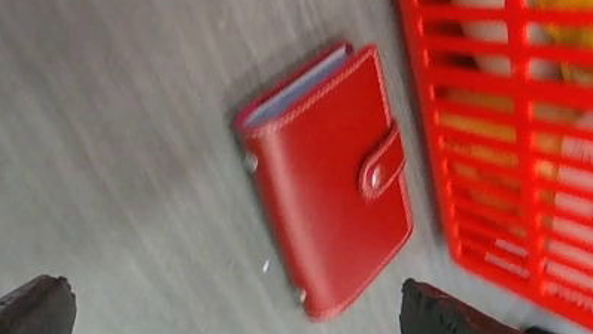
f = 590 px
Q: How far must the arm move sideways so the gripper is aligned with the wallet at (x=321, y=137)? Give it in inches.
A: 1.3 in to the right
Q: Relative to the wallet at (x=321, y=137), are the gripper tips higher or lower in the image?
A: lower
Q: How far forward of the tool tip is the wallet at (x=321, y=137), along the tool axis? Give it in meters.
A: 0.093 m
